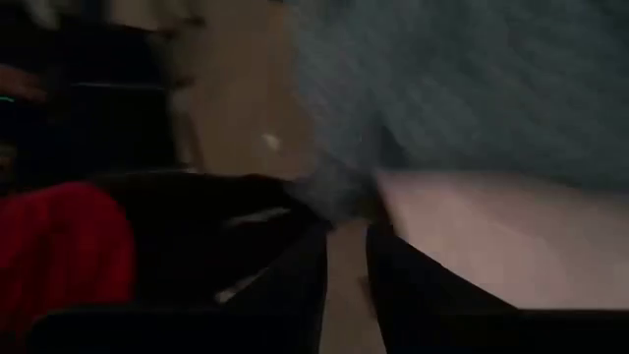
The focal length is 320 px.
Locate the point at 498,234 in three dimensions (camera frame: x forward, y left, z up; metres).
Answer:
(0.132, -0.077, -0.023)

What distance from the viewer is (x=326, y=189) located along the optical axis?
0.199m

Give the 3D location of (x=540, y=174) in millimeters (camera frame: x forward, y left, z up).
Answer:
(120, -85, 1)

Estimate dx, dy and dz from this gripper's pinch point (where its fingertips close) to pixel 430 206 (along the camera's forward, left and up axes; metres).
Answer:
(0.042, -0.045, 0.005)

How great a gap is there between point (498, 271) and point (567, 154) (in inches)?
2.12

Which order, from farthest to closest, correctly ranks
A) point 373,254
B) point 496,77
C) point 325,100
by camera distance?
point 325,100, point 496,77, point 373,254

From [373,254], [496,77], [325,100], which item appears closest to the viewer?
[373,254]

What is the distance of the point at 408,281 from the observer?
2.59 inches

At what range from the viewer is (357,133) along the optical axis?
17.7cm

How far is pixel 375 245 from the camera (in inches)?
3.44

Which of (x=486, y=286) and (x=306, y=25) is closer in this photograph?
(x=486, y=286)

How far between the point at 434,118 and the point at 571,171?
55 millimetres

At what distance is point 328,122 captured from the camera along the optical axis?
0.191 m

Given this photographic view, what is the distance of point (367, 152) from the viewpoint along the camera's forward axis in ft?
0.571

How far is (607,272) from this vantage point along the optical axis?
0.110m

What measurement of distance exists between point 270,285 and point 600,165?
0.387 feet

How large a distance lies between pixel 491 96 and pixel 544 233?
5.7 cm

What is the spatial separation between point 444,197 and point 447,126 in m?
0.032

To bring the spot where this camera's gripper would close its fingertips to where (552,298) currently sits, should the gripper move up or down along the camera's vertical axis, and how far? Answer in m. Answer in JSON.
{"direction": "down", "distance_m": 0.028}

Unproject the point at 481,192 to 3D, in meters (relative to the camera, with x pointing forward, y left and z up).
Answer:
(0.135, -0.071, -0.006)

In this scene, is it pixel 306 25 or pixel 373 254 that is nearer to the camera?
pixel 373 254

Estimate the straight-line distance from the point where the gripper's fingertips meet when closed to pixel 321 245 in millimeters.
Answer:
26

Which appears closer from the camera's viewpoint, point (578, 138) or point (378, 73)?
point (578, 138)

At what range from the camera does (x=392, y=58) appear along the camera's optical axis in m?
0.156

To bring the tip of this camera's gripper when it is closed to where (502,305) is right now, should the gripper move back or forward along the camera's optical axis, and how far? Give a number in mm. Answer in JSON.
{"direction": "back", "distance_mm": 53}

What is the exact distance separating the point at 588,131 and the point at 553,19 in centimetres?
4.1

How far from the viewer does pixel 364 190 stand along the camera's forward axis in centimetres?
17.9
